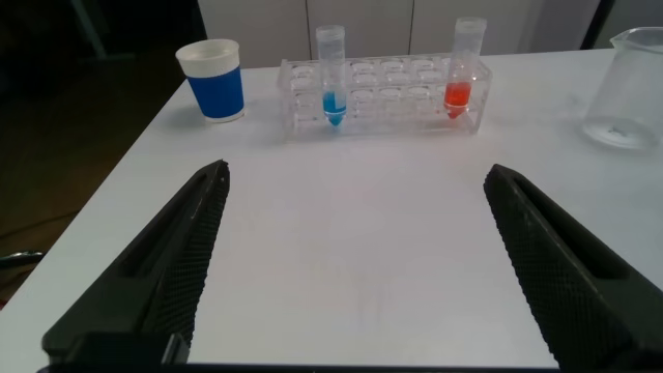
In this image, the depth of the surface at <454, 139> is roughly 401 millimetres.
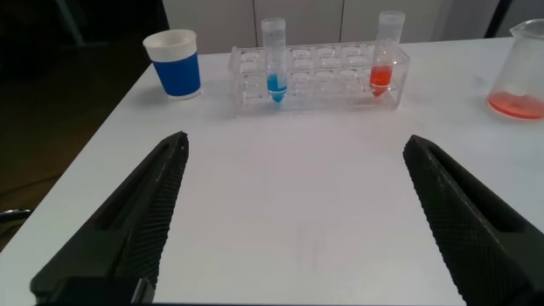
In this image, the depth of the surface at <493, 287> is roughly 71 millimetres.
